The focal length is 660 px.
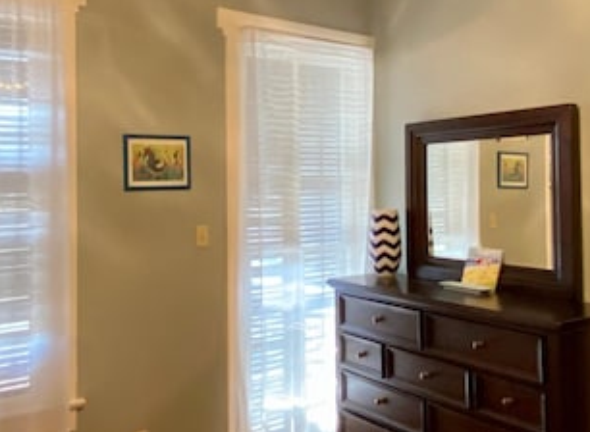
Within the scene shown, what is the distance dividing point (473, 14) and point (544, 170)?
90 centimetres

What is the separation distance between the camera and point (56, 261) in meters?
2.83

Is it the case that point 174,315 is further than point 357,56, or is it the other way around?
point 357,56

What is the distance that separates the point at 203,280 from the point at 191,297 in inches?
4.0

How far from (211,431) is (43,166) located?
60.6 inches

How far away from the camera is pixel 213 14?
327 cm

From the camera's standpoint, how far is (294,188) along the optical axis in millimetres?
3530

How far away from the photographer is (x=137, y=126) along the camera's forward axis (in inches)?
121

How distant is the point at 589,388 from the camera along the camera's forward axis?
2551 millimetres

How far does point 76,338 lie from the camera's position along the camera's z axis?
2.92 meters

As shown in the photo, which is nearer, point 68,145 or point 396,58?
point 68,145

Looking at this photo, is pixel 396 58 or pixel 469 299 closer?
pixel 469 299

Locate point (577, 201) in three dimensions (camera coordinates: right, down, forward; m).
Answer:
(1.22, -0.07, 2.83)

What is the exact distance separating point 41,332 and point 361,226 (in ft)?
5.96

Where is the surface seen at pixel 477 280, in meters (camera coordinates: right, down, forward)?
(0.86, 0.30, 3.11)

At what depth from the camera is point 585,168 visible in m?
2.80

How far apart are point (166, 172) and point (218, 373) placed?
1.05 metres

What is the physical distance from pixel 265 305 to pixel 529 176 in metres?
1.47

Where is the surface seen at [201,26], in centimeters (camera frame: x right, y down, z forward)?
(-47, -95, 324)

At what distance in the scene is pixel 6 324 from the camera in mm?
2732

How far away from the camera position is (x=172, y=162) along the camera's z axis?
3171 mm
